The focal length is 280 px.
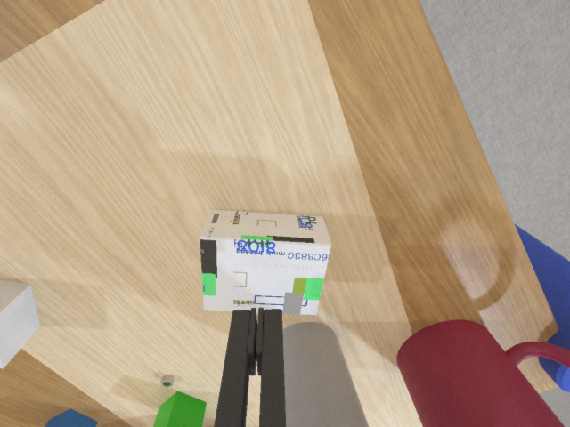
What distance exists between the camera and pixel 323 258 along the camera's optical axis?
0.491 ft

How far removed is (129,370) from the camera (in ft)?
0.78

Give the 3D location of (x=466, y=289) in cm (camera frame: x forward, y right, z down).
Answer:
(20.8, 13.4, 5.6)

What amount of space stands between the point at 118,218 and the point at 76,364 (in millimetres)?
155

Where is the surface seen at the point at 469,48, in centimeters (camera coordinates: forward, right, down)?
(92.9, 61.2, -54.7)

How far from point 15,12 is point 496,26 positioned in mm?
1229

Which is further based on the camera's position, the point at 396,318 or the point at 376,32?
the point at 396,318

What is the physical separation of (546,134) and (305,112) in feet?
4.56

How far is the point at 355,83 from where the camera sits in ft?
0.45

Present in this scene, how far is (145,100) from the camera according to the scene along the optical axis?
0.451 ft

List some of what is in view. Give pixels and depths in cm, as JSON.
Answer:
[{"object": "cube", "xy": [181, 412], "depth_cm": 24.4}, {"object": "mug", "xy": [473, 378], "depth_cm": 18.5}, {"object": "nut", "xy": [166, 381], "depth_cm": 23.9}, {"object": "cup", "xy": [318, 380], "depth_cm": 17.3}, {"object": "box", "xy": [263, 261], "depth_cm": 14.9}]

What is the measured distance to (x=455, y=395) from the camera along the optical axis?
0.601ft

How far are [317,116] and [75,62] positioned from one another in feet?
0.38

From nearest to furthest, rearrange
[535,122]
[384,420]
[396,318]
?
[396,318] → [384,420] → [535,122]

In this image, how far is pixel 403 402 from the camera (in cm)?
27.9

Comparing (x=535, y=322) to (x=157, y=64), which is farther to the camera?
(x=535, y=322)

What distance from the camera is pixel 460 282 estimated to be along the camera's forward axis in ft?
0.67

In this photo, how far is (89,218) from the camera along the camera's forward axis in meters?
0.17
